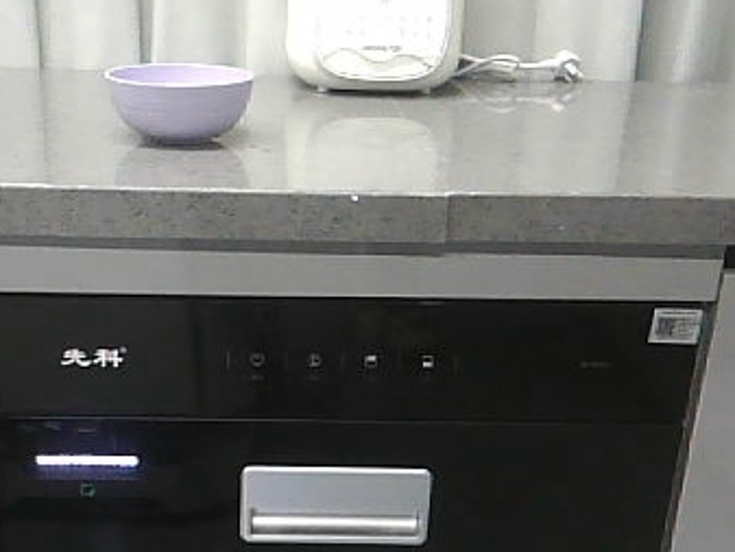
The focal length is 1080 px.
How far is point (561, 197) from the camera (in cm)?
83.2
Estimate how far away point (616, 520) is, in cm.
95.9
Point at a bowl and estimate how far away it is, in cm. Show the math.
Location: (169, 101)
Edges: (114, 103), (247, 103)
Size in the image = 247 - 114 = 133 px
Physical size ≈ 11.7 cm
Distance from the camera = focal length × physical size / size in the image = 1080 × 11.7 / 133 = 95.0 cm
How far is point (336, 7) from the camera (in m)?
1.206
